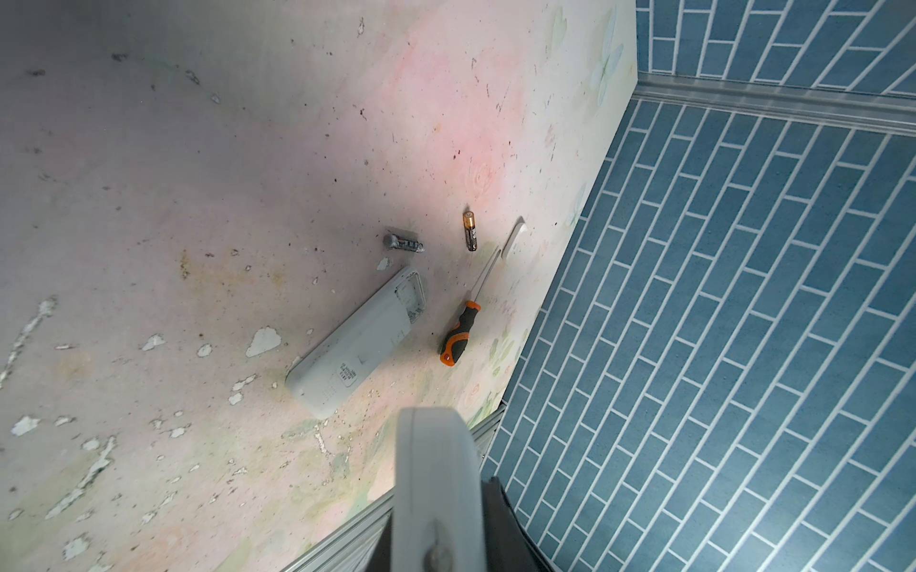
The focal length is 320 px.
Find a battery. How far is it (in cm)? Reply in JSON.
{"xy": [470, 230], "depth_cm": 33.2}
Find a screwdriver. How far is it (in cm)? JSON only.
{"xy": [461, 331], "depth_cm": 39.3}
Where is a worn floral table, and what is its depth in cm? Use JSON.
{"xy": [198, 173], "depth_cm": 14.2}
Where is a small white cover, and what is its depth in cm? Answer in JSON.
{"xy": [514, 239], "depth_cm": 42.9}
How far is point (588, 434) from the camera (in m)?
0.742
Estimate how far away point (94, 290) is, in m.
0.130
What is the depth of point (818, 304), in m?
0.542
